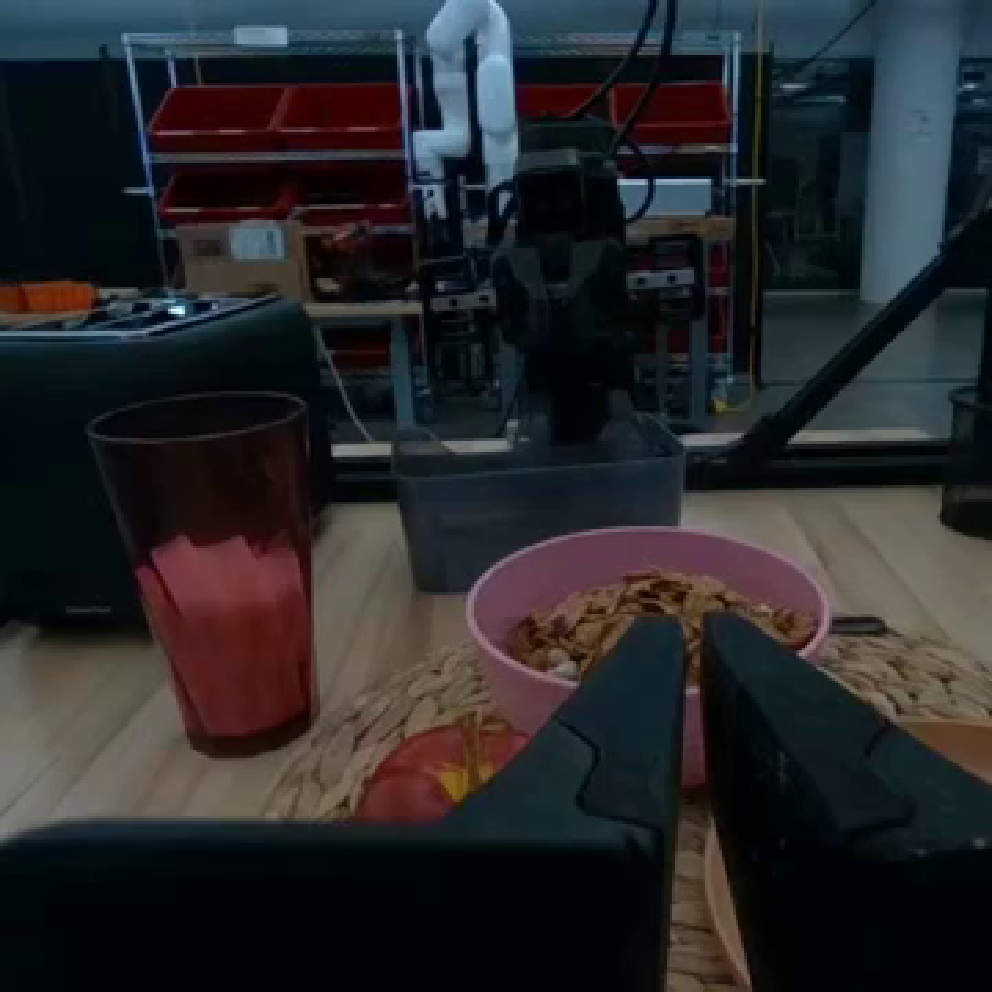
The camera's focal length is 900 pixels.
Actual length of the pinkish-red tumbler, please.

close to 6.8in

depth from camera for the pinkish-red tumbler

It's about 14.3in away.

